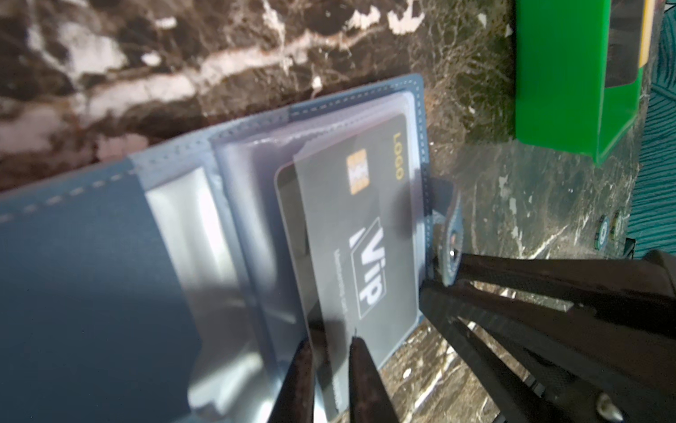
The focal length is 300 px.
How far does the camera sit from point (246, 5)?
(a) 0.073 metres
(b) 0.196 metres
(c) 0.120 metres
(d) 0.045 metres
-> a
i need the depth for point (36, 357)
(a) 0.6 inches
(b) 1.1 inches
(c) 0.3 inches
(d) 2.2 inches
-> d
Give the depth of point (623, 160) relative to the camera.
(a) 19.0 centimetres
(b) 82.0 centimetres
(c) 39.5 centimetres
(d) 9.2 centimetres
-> c
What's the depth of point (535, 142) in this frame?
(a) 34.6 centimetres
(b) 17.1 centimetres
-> b
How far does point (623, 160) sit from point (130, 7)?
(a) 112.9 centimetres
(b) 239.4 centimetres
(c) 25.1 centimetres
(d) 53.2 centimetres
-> d
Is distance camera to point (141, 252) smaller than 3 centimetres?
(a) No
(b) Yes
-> a
